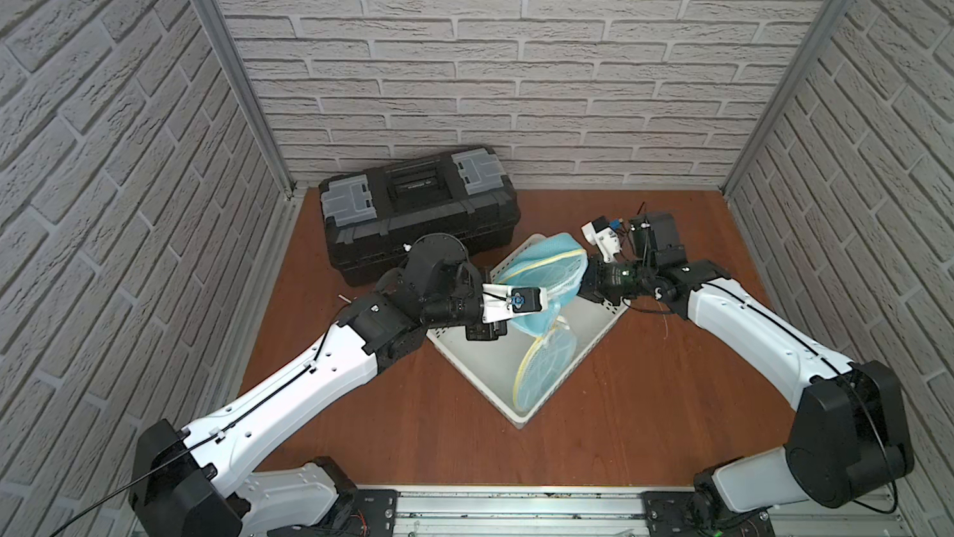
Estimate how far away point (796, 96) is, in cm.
101.4
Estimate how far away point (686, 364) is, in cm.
93.0
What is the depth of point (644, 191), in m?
1.228
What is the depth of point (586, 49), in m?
0.974
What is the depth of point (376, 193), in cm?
97.3
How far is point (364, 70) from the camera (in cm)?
101.1
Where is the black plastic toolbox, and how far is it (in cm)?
(370, 222), 93.0 cm
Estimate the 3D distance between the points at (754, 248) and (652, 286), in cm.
67.9
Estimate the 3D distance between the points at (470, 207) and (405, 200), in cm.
13.9
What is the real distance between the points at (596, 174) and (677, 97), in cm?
27.6
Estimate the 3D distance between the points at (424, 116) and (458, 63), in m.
0.161
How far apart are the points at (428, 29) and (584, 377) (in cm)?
76.1
